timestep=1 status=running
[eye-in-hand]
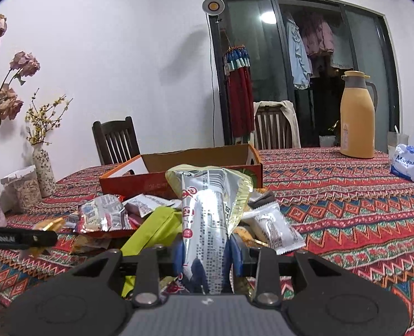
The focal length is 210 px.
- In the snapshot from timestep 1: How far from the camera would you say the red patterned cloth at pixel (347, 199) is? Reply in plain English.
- The photo places the red patterned cloth at pixel (347, 199) at a depth of 32.4 cm.
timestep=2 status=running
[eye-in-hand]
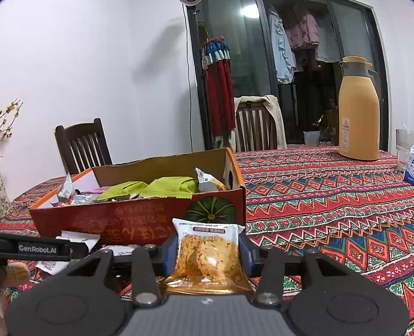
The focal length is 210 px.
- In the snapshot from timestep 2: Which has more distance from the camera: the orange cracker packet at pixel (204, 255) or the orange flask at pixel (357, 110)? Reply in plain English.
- Of the orange flask at pixel (357, 110) and the orange cracker packet at pixel (204, 255), the one with the larger depth is the orange flask.
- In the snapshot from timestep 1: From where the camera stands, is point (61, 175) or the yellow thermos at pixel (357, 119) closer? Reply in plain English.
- Between point (61, 175) and the yellow thermos at pixel (357, 119), the lens is nearest to the yellow thermos at pixel (357, 119).
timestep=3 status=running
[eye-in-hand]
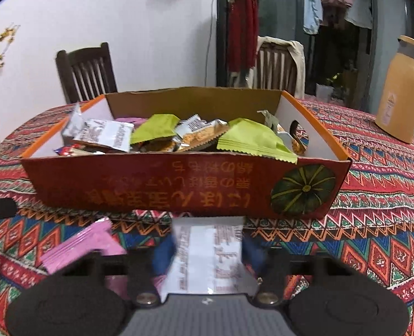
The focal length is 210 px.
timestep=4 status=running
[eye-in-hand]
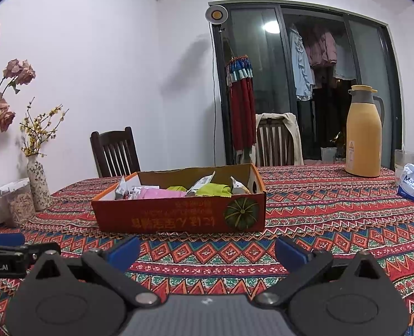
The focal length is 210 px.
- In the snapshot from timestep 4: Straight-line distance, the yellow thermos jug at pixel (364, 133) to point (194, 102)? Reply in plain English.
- The actual distance between the yellow thermos jug at pixel (364, 133) and point (194, 102) is close to 170.1 cm.
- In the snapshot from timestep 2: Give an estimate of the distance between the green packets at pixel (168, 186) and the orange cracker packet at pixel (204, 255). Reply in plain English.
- Going straight from the green packets at pixel (168, 186) to the orange cracker packet at pixel (204, 255) covers 12.2 cm.
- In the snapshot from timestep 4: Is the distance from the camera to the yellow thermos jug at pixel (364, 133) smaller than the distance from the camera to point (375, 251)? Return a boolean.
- False
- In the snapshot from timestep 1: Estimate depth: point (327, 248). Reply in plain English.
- The camera is separated from point (327, 248) by 21.2 cm.
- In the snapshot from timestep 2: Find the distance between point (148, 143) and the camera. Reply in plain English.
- Point (148, 143) lies at roughly 194.6 cm from the camera.
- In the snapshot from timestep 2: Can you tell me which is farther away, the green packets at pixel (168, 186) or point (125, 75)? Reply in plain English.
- Of the green packets at pixel (168, 186) and point (125, 75), the camera is farther from point (125, 75).
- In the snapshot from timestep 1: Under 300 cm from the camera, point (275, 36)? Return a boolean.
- True
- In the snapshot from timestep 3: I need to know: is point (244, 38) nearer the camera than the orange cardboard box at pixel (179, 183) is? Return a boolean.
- False
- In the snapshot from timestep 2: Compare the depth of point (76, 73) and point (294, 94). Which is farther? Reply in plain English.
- Given point (76, 73) and point (294, 94), the farther one from the lens is point (294, 94).
